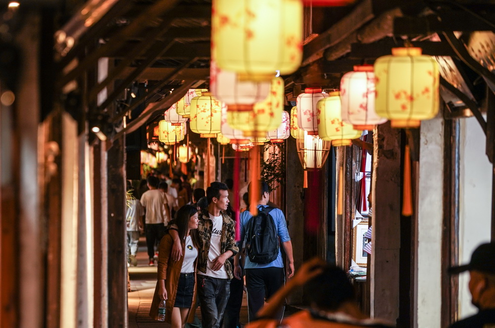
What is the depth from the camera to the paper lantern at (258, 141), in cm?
2087.5
